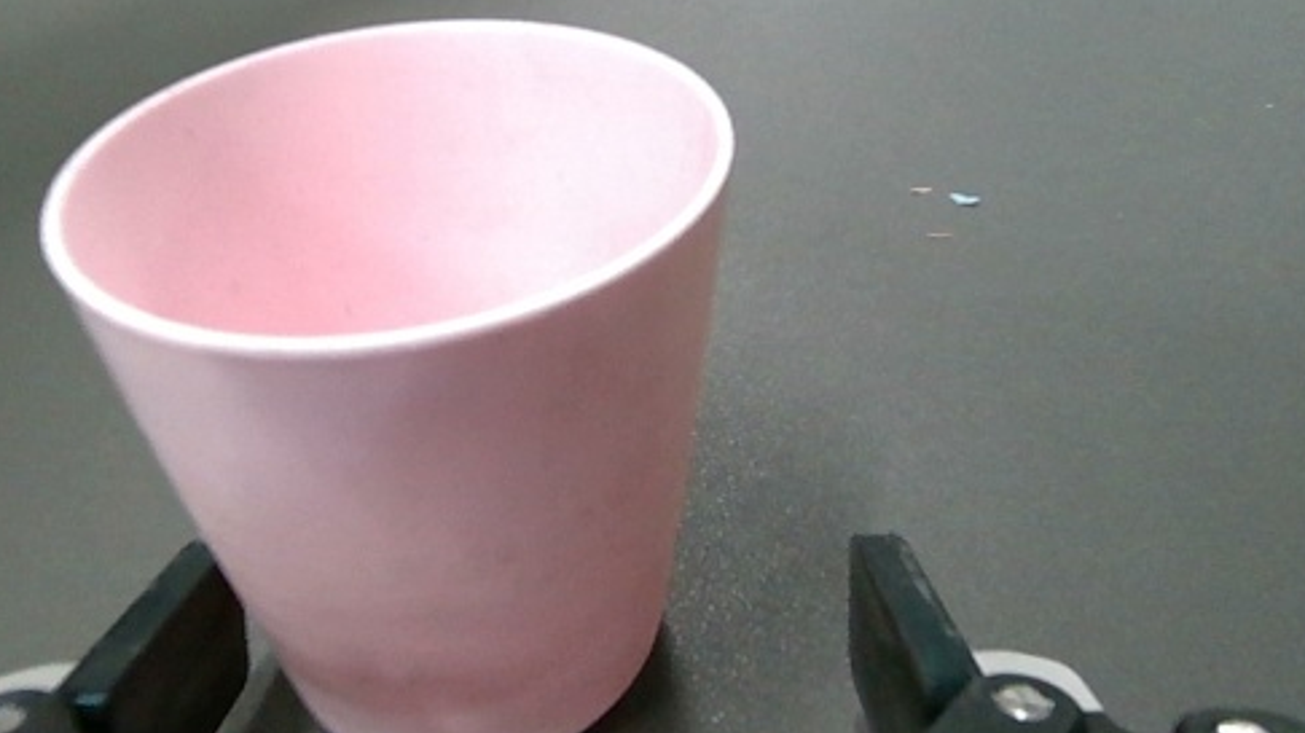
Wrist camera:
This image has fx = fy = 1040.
- The pink cup seen at (385, 272) — depth? In millimetres, please. Leave out the unit.
= 156
- Please work out how wide the pink cup seen at (385, 272) is. In millimetres, please. Leave out the unit.
= 64
- length the pink cup seen at (385, 272) please
In millimetres, please. Leave out the unit.
= 97
